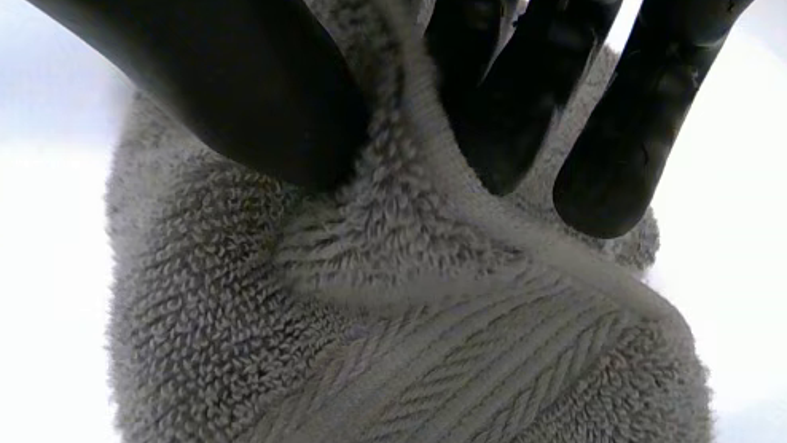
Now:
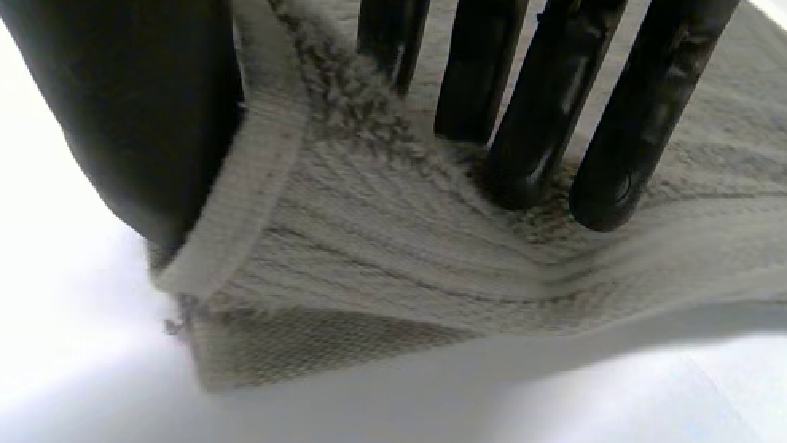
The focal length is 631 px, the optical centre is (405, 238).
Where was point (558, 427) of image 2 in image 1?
out of view
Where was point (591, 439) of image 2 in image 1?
out of view
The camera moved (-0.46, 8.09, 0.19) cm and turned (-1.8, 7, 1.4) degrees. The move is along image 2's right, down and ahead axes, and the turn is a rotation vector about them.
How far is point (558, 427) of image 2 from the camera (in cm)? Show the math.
Match in image 1: out of view, so can't triangulate
Depth by eye ≈ 14.1 cm
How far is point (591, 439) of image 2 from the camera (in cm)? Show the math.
Match in image 1: out of view, so can't triangulate
Depth by eye ≈ 14.2 cm
